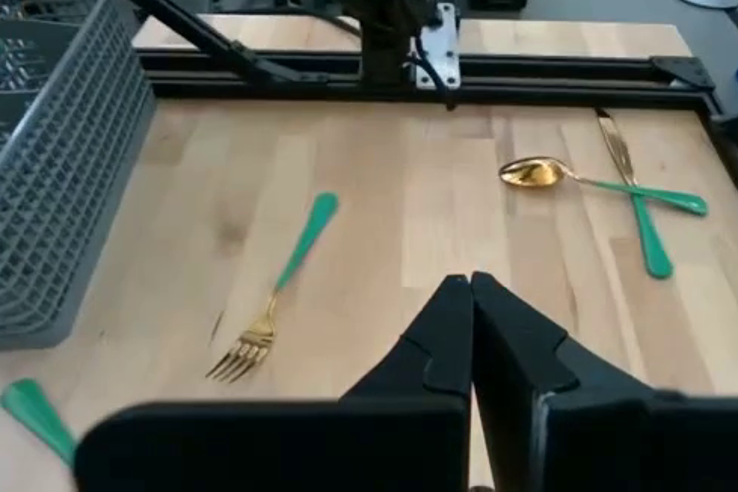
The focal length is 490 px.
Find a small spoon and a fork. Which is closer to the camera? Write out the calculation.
Small spoon: pixel (535, 172), depth ~ 49.2 cm
Fork: pixel (249, 349), depth ~ 37.9 cm
Compare the depths: 37.9 < 49.2
Closer: fork
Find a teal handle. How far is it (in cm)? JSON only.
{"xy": [326, 199], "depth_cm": 47.7}
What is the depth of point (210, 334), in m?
0.388
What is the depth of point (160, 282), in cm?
41.6
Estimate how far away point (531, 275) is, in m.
0.427
